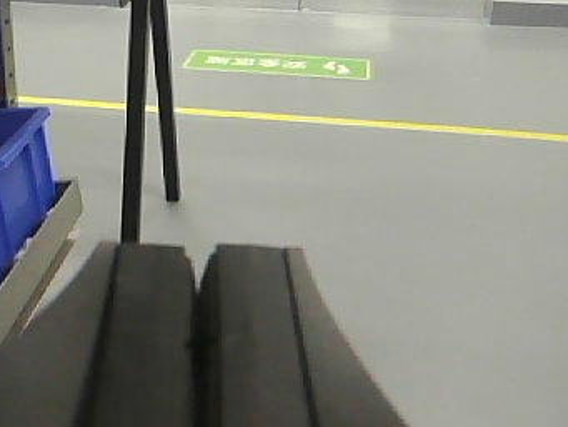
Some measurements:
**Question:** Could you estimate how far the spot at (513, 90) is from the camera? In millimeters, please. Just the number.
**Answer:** 3221

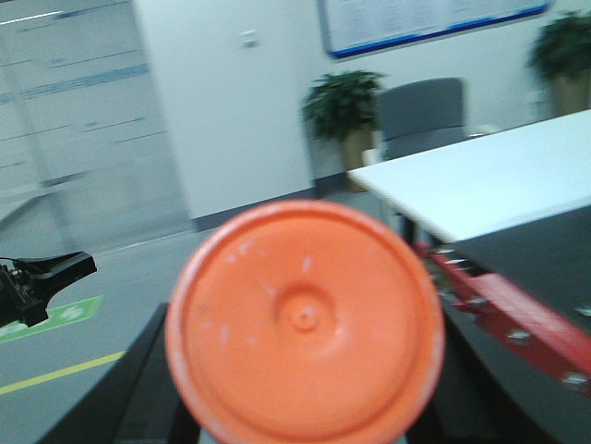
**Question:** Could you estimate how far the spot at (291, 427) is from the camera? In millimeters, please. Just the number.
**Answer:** 74

